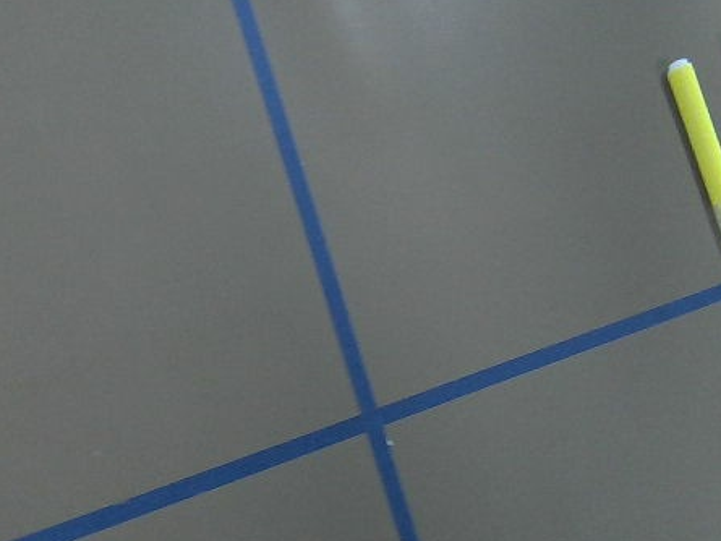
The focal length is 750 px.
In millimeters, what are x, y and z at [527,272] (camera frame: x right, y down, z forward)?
(100, 2, 455)

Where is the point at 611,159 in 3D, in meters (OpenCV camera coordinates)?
(0.161, -0.071, 0.487)

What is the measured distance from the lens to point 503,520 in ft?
1.383

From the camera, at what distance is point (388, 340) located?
424 mm

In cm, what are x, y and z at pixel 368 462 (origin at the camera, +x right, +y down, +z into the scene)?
(0.4, 10.5, 40.8)

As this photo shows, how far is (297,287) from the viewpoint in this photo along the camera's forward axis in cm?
41.6

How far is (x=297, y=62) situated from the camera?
442 millimetres

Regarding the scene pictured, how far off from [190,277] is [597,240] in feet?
0.819

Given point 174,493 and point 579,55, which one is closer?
point 174,493

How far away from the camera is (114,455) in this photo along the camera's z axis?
37.5 cm

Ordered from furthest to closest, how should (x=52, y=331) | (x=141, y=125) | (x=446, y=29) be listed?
(x=446, y=29) → (x=141, y=125) → (x=52, y=331)

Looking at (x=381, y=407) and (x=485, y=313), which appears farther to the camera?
(x=485, y=313)

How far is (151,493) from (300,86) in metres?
0.239

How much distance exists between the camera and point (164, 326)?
393mm

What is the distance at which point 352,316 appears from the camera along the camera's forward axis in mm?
421

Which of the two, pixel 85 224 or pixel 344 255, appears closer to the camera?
pixel 85 224

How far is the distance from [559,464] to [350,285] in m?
0.160

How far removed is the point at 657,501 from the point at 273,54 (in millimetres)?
349

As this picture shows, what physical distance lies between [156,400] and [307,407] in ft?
0.260

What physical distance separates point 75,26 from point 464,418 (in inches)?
12.03

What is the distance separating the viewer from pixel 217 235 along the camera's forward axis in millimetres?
410

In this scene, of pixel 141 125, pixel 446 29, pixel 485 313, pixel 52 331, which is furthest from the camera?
pixel 446 29

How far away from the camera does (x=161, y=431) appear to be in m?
0.383
